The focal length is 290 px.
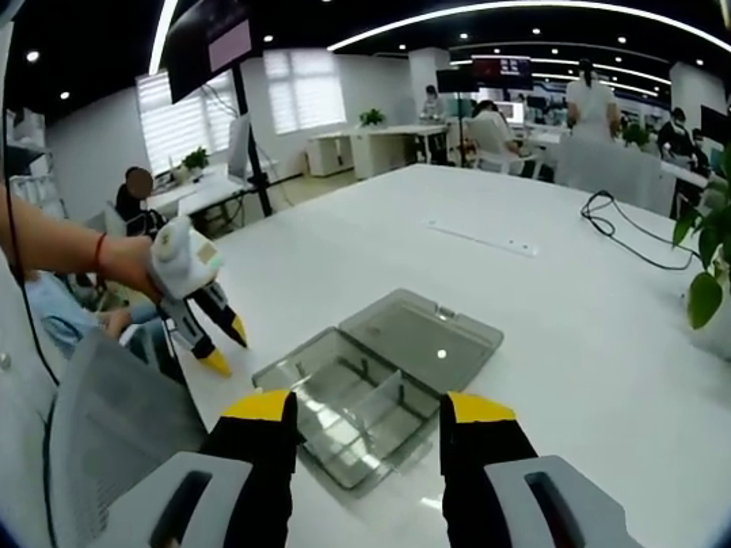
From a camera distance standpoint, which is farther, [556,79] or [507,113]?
[556,79]

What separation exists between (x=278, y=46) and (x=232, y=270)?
560.4cm

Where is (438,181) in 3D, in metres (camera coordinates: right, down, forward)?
(0.270, -0.342, 0.996)

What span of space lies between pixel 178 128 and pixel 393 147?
142.76 inches

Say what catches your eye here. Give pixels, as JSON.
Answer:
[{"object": "box", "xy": [347, 404]}]

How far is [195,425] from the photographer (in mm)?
273

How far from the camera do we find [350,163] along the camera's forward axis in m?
4.87

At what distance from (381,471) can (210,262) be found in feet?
0.81

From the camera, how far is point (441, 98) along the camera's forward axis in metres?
3.46

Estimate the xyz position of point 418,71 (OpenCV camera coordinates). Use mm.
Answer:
(1160, -4465, 5109)

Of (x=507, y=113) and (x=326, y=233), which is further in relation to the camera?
(x=507, y=113)

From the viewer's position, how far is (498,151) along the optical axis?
1.83 metres

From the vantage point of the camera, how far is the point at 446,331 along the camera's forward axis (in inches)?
12.81

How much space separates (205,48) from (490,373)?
117.1 cm

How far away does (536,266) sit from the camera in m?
0.45

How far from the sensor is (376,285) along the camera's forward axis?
47.4cm

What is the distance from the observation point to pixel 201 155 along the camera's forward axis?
2.69 meters

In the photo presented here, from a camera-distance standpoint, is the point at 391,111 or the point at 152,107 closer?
the point at 152,107
